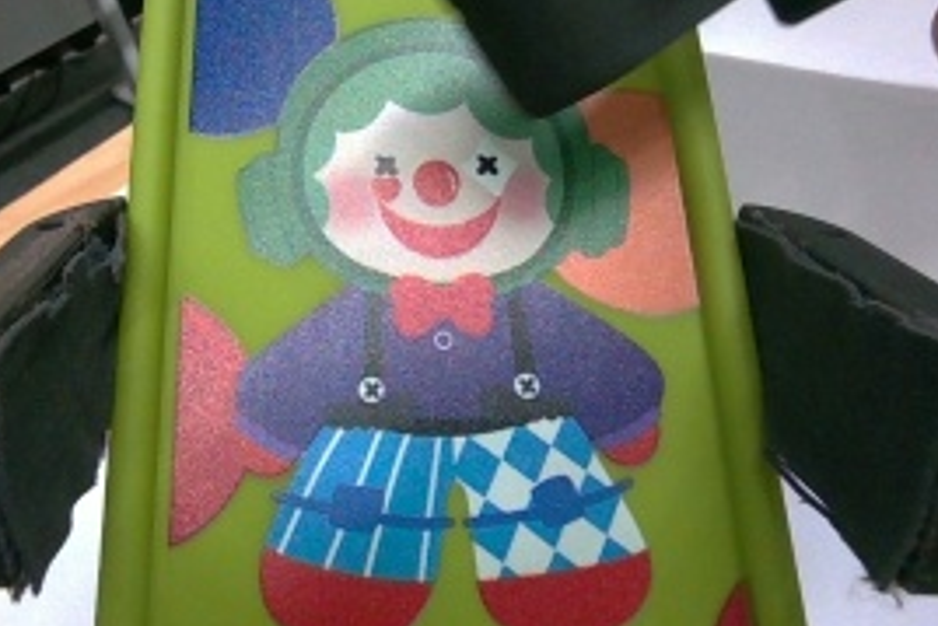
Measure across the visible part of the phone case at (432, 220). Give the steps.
True size ≈ 6.8 cm
Opposite edges: (131, 220), (729, 220)
Size in the image = 729 − 131 = 598 px
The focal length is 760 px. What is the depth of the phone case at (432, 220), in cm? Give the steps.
Distance = focal length × true size ÷ size in the image = 760 × 6.8 ÷ 598 = 8.6 cm
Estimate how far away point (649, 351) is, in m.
0.083
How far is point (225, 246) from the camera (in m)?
0.086
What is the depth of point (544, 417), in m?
0.080
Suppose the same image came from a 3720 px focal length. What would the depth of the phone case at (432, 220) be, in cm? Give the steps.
Distance = focal length × true size ÷ size in the image = 3720 × 6.8 ÷ 598 = 42.3 cm
